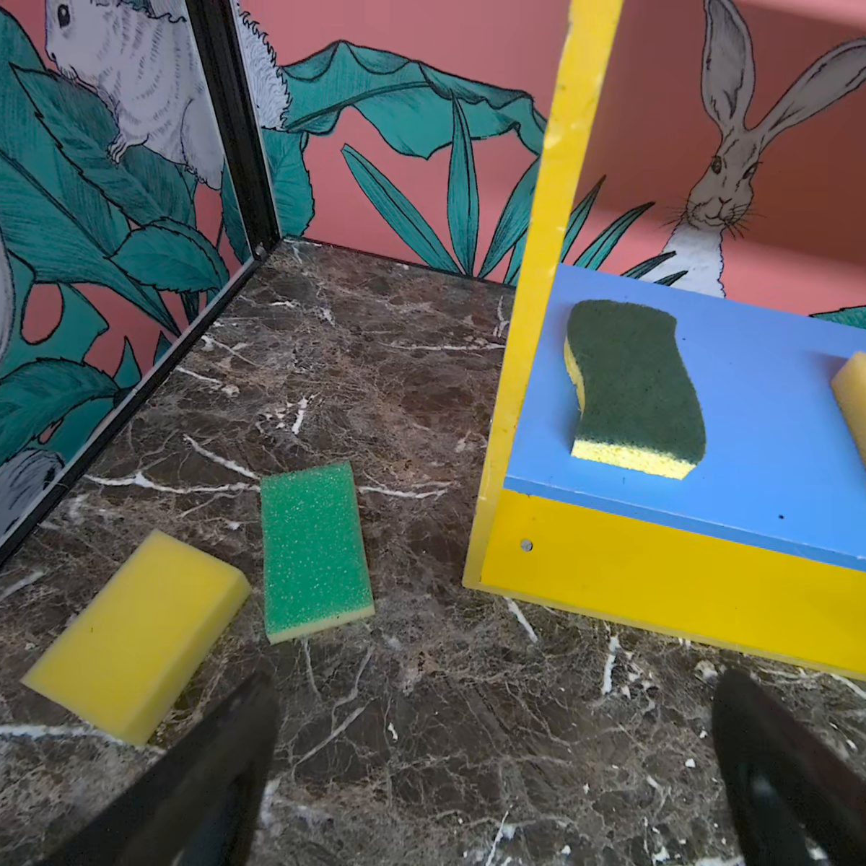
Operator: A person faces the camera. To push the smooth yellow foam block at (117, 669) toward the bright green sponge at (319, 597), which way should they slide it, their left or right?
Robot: Left
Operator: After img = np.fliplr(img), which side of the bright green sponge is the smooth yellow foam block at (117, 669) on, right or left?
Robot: Right
